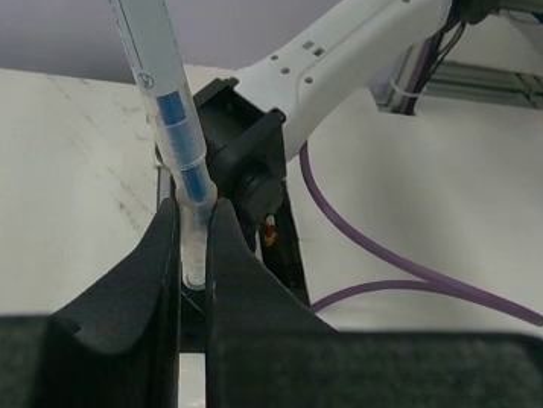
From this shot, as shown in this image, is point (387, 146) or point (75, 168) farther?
point (387, 146)

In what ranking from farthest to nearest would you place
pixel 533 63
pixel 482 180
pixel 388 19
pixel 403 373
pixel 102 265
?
pixel 533 63, pixel 482 180, pixel 102 265, pixel 388 19, pixel 403 373

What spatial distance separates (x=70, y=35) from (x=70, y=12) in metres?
0.029

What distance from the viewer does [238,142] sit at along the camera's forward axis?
388 mm

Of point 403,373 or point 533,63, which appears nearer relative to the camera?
point 403,373

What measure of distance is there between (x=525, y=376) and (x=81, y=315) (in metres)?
0.061

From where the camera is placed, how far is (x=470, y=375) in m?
0.035

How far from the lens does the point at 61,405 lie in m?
0.042

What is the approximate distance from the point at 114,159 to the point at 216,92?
19.6 cm

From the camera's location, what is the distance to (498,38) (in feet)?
3.373

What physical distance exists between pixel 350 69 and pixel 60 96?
0.344 m

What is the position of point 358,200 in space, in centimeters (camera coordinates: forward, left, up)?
(60.4, -8.6, 0.5)

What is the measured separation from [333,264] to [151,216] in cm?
16.6

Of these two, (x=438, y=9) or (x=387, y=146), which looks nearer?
(x=438, y=9)

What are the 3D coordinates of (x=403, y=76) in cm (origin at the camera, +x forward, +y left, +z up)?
(71.9, -15.9, 15.4)

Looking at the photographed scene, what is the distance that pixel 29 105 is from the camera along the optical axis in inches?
23.44

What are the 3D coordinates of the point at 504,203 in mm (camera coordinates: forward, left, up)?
(662, -250, 2)

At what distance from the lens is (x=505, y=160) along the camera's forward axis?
72.5 centimetres

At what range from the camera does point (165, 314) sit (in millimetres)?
84

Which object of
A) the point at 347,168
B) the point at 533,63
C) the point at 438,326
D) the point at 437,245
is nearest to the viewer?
the point at 438,326

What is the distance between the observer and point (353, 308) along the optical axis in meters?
0.501

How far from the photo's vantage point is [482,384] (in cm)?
3.5

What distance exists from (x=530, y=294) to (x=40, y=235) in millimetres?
436
